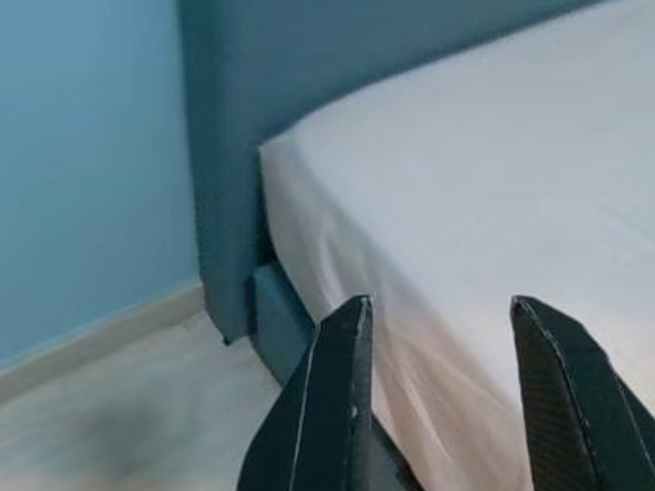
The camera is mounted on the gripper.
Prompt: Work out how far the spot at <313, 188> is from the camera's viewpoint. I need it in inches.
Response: 23.0 in

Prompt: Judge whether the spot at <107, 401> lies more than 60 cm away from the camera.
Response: Yes

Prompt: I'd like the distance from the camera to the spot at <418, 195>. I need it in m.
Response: 0.572 m

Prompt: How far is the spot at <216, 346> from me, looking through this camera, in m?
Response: 0.950 m

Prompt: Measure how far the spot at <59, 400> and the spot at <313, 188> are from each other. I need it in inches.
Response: 21.1 in

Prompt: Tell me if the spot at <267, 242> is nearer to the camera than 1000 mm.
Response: Yes

